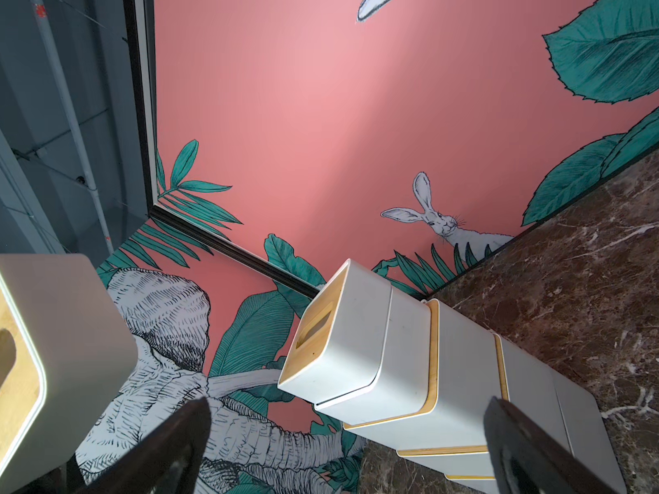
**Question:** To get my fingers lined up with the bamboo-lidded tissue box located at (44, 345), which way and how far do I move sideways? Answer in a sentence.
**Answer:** For the fingers to line up with the bamboo-lidded tissue box located at (44, 345), the hand should shift 5.5 inches left.

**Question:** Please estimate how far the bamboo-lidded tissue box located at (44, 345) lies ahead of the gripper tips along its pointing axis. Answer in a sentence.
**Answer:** Ignoring sideways offset, the bamboo-lidded tissue box located at (44, 345) is ahead of the fingertips along the gripper's pointing direction by 1.3 inches.

